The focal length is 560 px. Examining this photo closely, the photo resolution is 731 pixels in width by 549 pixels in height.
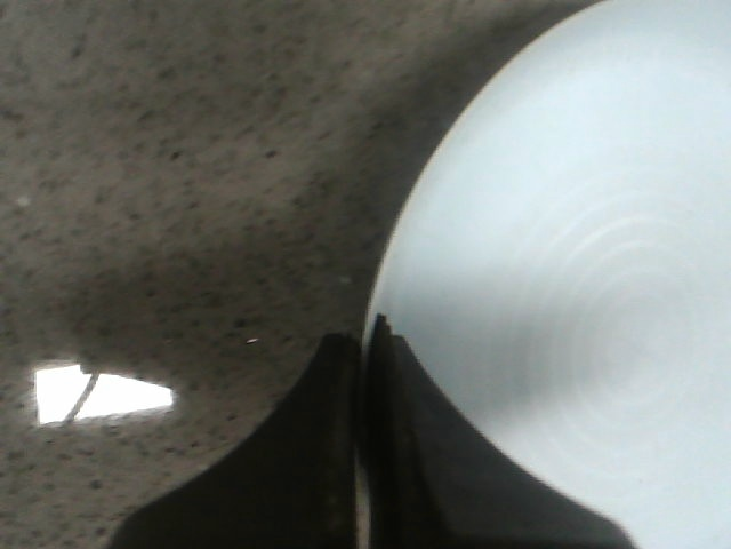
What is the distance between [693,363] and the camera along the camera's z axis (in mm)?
167

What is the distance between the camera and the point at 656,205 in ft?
0.51

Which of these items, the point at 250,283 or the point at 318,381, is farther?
the point at 250,283

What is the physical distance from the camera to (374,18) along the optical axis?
0.16 metres

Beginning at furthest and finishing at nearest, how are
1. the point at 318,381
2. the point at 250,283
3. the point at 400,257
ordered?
the point at 250,283 > the point at 400,257 > the point at 318,381

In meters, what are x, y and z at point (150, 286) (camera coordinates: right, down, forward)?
(-0.059, 0.010, 0.153)

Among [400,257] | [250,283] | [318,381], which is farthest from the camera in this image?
[250,283]

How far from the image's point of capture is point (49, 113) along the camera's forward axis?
0.15 m

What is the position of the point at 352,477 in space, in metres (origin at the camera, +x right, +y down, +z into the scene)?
(-0.002, 0.029, 0.073)

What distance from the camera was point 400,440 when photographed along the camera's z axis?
7.8cm

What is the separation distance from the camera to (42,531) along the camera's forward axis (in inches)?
5.92

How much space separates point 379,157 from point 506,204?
0.136 feet

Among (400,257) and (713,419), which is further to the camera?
(713,419)

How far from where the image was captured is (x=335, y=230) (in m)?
0.16

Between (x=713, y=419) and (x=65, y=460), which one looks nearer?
(x=65, y=460)

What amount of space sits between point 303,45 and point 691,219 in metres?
0.12

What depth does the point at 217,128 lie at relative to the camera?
0.15 metres

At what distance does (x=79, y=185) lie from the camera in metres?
0.15

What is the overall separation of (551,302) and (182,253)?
0.10 meters

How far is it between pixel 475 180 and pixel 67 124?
10.7 cm

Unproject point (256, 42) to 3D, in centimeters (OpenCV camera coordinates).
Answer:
(-3.0, -5.7, 15.5)

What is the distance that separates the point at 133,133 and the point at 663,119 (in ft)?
0.47

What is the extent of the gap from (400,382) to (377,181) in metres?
0.08
